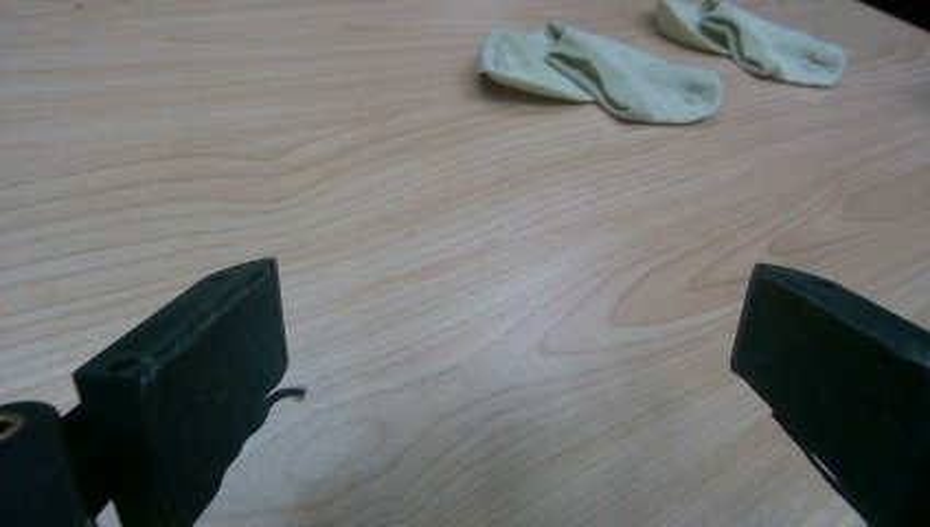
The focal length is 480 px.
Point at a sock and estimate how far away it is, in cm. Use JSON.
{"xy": [648, 91], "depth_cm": 26.1}
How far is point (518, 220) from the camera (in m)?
0.186
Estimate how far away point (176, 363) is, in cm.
6.1
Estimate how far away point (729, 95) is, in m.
0.290
